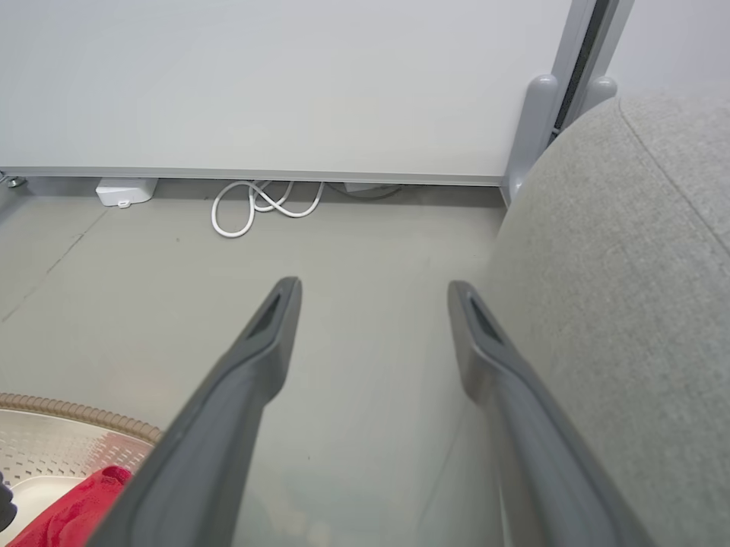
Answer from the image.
- How far back from the lens is the spot at x=346, y=481? Report lengths in inches.
- 15.2 inches
- Which has the lower depth value, the spot at x=125, y=133 or the spot at x=121, y=335?
- the spot at x=121, y=335
- What distance is the spot at x=420, y=126 from the camera at? Report lengths in inches.
- 21.9 inches
- If I drew a straight line from the spot at x=515, y=210 to the spot at x=125, y=133, how long would it be? Report lengths in inches.
- 24.4 inches
- Estimate the distance from the camera to the spot at x=465, y=99. Report lengths in inches.
- 20.5 inches
- What's the camera depth reading for the spot at x=515, y=210? Report lengths in inches.
- 12.2 inches
- Could you estimate how far the spot at x=300, y=475 is from the camera? Report lengths in inches.
- 15.3 inches
